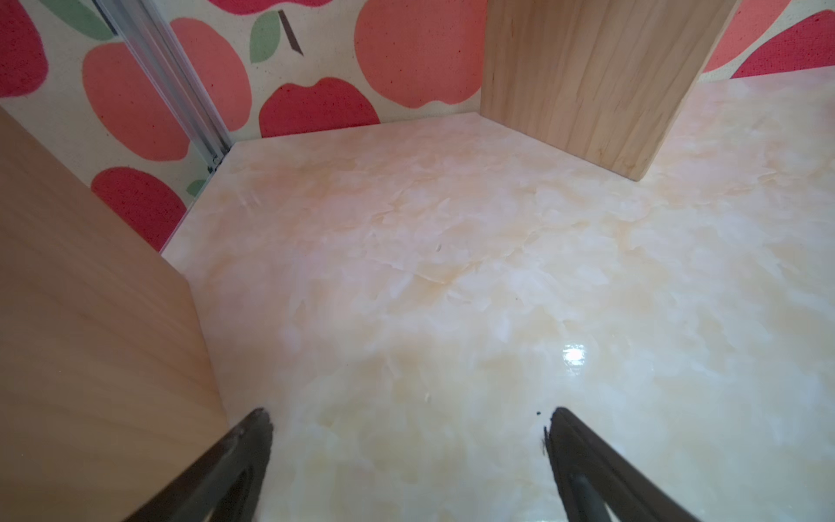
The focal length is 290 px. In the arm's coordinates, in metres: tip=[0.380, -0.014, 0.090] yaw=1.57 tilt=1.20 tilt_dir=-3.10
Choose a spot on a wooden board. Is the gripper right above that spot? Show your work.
Wooden board: pixel (587, 76)
Where the gripper would land: (430, 464)
Error right in the picture ≈ 0.159 m
Error up in the picture ≈ 0.263 m
Picture right, in the arm's axes = (cos(yaw), sin(yaw)) = (cos(1.57), sin(1.57)) = (0.001, 1.000)
Picture up, in the arm's axes = (-sin(yaw), cos(yaw)) = (-1.000, 0.001)
Move = error right · picture right + error up · picture up = 0.159 · (0.001, 1.000) + 0.263 · (-1.000, 0.001) = (-0.263, 0.159) m
Goal = tip + move = (0.380, -0.014) + (-0.263, 0.159) = (0.117, 0.145) m
Distance to move = √((-0.263)² + 0.159²) = 0.307 m
Lined up (within 0.02 m)? 0.307 ≥ 0.02, so no
